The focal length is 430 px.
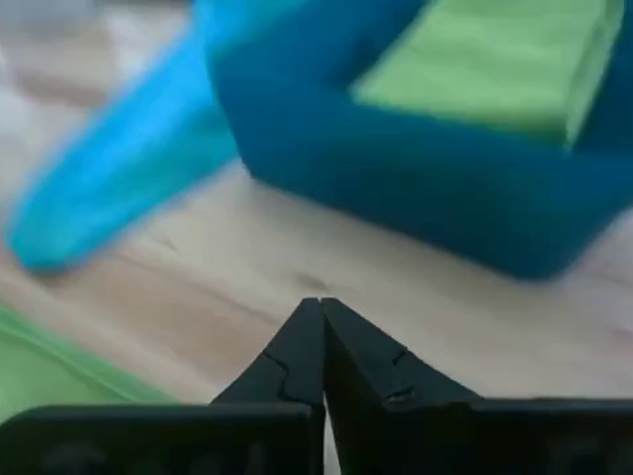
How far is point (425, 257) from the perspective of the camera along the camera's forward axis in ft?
0.652

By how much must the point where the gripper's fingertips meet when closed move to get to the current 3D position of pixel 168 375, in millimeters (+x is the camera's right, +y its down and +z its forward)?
(-57, 34, 50)

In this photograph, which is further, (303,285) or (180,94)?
(180,94)

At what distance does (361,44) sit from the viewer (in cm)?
32.1

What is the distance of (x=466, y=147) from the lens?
157mm

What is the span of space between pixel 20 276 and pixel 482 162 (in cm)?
21.0

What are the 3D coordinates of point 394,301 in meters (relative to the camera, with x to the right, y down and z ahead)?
(0.032, 0.027, 0.183)

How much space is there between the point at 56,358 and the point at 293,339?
0.446 feet

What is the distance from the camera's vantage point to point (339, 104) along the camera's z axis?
171 millimetres

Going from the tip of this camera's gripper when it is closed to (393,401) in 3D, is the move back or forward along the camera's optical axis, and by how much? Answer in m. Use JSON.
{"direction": "back", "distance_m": 0.049}

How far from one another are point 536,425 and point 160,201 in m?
0.223

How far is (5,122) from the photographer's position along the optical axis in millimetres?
299

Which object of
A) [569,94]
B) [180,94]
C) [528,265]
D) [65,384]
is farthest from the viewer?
[180,94]

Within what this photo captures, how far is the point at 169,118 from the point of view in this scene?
0.265m

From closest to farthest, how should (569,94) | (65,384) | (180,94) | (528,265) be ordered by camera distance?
1. (65,384)
2. (528,265)
3. (569,94)
4. (180,94)

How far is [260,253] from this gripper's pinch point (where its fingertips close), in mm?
97

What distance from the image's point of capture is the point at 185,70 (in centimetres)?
31.8

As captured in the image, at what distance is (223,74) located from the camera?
19.4cm

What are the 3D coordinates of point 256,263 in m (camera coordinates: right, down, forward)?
(-0.028, 0.012, 0.198)

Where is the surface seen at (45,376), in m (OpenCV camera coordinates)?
(-0.107, 0.055, 0.159)

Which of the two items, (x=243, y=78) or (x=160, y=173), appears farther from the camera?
(x=160, y=173)

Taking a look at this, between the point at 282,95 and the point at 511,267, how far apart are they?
121 mm

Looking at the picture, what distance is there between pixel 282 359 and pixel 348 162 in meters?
0.133

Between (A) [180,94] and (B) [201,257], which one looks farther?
(A) [180,94]

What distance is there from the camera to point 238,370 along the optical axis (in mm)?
161

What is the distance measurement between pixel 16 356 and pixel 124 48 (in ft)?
1.069

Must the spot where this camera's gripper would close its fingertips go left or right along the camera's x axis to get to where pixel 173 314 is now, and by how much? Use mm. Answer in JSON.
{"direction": "left", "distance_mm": 62}
